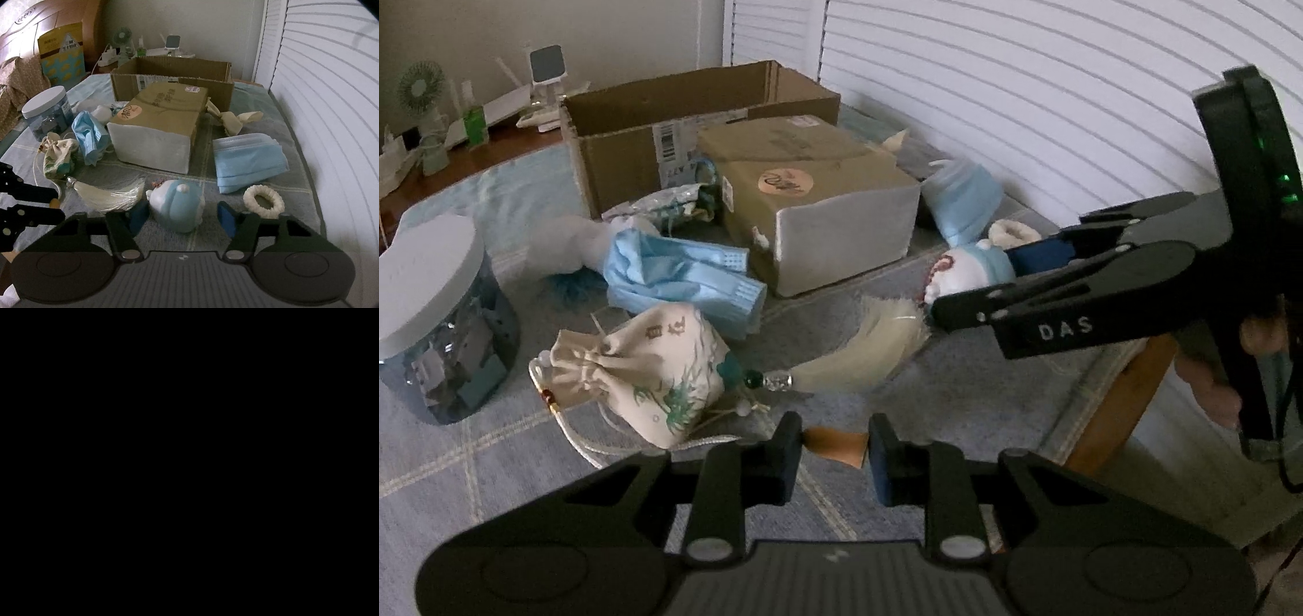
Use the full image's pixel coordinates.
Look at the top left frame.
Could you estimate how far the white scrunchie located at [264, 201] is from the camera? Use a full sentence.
In camera coordinates, the white scrunchie located at [264, 201] has a depth of 17.6cm.
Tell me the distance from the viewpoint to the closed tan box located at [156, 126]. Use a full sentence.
The camera is separated from the closed tan box located at [156, 126] by 17.3cm.
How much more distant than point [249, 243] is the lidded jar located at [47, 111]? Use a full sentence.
The difference in camera distance, the lidded jar located at [47, 111] minus point [249, 243], is 15.7cm.
